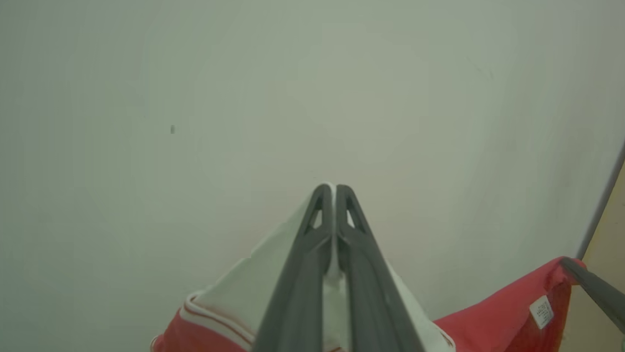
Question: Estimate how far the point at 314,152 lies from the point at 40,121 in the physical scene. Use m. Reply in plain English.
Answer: The direct distance between the point at 40,121 and the point at 314,152 works out to 0.261 meters.

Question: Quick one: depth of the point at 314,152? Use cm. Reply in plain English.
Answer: In camera coordinates, the point at 314,152 has a depth of 34.8 centimeters.

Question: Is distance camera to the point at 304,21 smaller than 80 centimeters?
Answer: Yes.

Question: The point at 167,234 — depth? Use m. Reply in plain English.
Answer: The point at 167,234 appears at a camera distance of 0.290 meters.

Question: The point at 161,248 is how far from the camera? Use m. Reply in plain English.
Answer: The distance between the lens and the point at 161,248 is 0.290 meters.

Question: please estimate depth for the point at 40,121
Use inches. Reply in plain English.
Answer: In this image, the depth of the point at 40,121 is roughly 8.8 inches.

